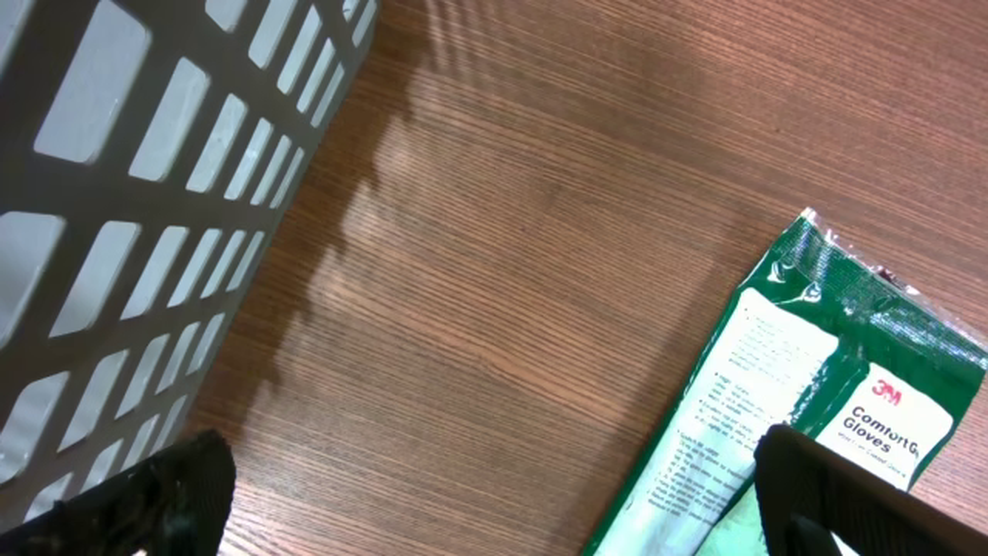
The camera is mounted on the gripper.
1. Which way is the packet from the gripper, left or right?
right
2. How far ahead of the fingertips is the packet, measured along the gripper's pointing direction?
13 centimeters
